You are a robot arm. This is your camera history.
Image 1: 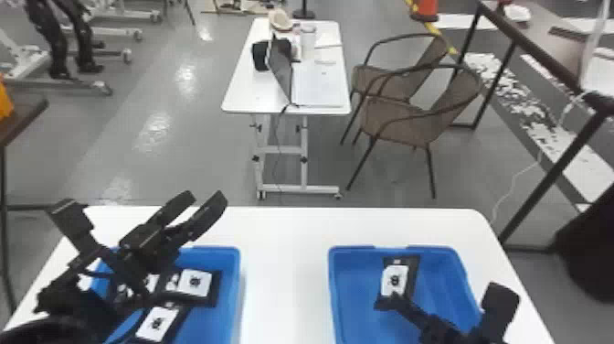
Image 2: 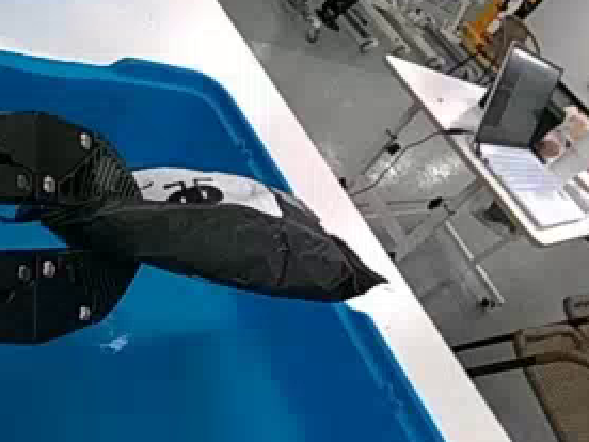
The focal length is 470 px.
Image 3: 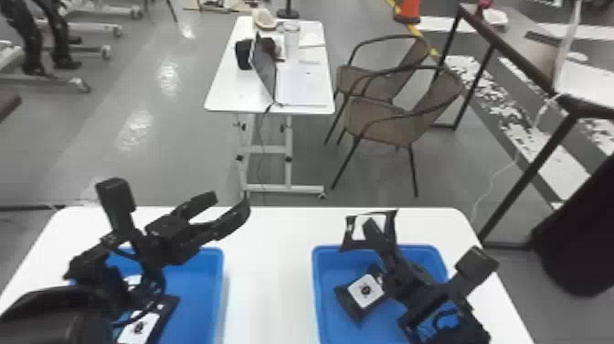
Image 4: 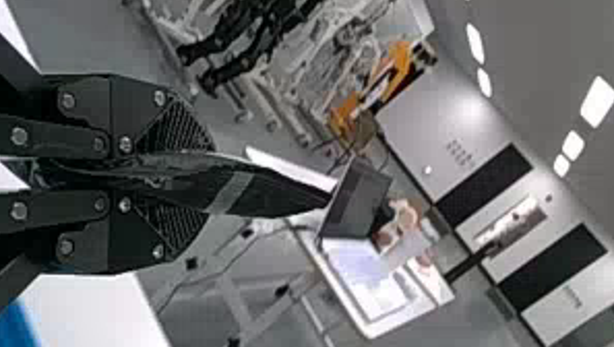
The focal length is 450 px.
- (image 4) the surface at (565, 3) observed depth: 3791 millimetres.
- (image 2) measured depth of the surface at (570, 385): 1265 millimetres.
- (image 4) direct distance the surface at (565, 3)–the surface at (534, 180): 5534 millimetres.
